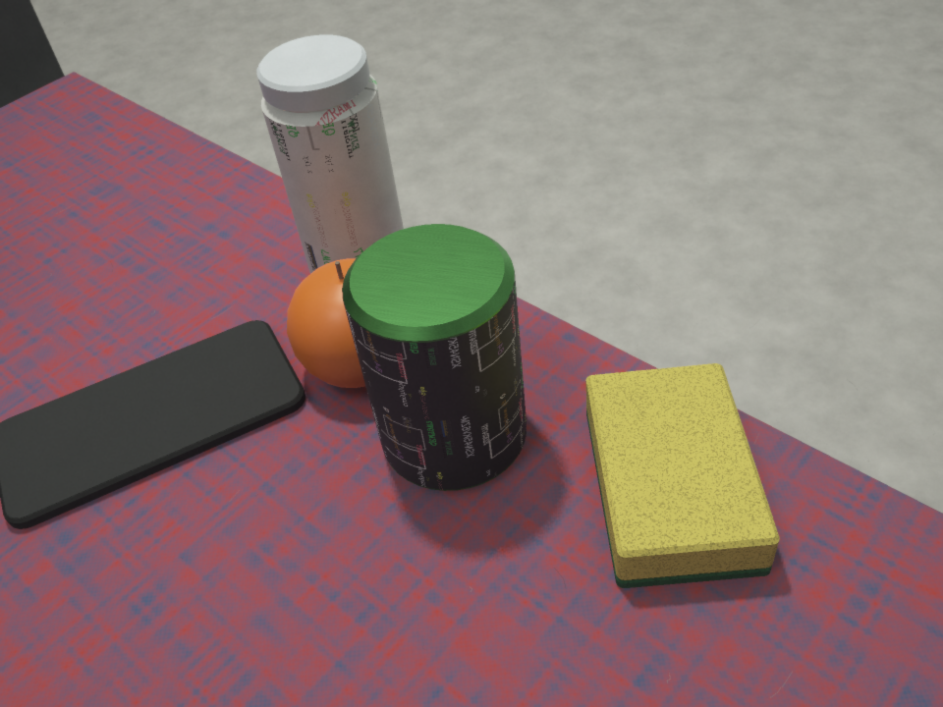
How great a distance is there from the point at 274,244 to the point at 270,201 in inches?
1.89

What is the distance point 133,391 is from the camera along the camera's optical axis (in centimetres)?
49.0

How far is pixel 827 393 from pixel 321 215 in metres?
0.982

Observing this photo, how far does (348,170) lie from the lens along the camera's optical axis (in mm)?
476

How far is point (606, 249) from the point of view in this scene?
153.4 centimetres

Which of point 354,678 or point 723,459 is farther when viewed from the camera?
point 723,459

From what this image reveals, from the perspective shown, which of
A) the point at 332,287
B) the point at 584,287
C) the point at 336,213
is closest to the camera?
the point at 332,287

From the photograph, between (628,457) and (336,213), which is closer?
(628,457)

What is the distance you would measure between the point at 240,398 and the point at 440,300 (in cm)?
16.5

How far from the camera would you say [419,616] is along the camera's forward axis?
38.9 centimetres

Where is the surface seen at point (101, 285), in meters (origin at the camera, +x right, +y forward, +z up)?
(-0.235, 0.570, 0.043)

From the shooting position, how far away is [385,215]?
51.1cm

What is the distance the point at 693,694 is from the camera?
0.355 m

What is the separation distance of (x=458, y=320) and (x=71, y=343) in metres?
0.293

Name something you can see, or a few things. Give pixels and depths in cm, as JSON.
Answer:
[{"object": "can", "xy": [440, 353], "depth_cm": 36.2}, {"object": "phone", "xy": [142, 421], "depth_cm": 47.3}]

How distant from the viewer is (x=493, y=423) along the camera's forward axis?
0.405 m

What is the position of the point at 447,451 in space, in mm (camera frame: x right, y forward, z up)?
(-11, 407, -44)

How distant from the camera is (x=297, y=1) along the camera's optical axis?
234.4 centimetres
